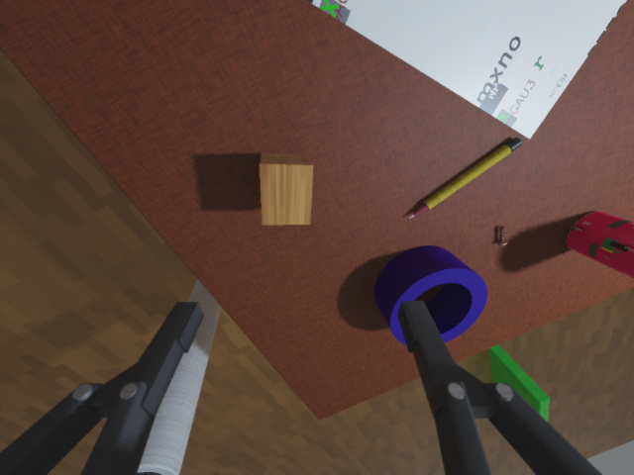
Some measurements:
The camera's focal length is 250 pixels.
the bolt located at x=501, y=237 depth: 297 millimeters
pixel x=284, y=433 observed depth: 1695 millimeters
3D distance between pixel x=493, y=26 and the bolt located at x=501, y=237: 207 millimeters
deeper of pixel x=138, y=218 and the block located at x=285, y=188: pixel x=138, y=218
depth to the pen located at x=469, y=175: 251 millimeters
